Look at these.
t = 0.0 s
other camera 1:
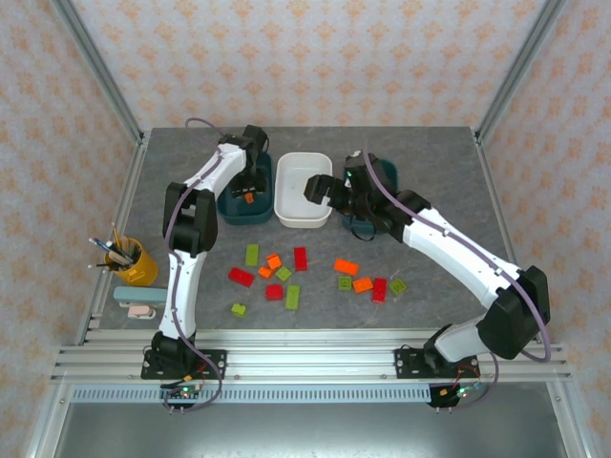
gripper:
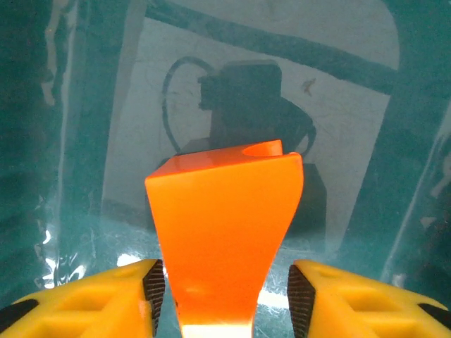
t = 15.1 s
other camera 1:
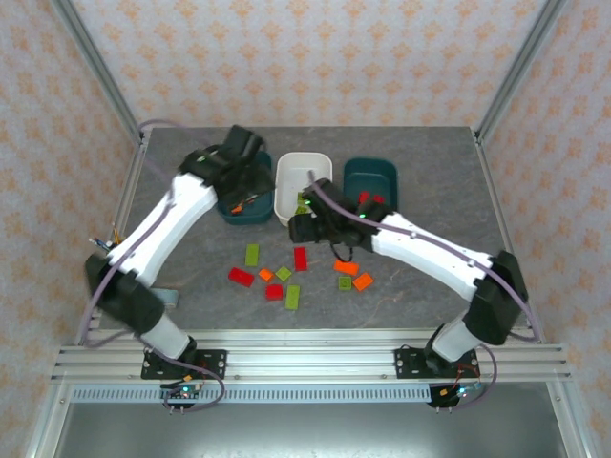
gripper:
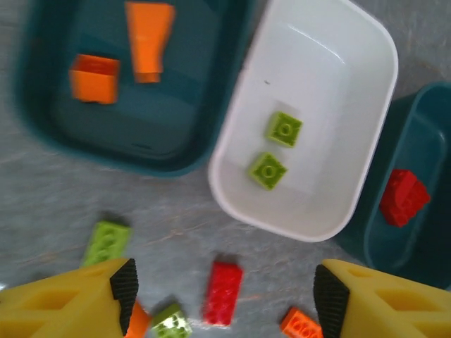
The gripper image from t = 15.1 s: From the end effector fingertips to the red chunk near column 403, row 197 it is 34.4 cm.
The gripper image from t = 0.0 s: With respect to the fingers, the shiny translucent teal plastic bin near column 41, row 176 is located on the left.
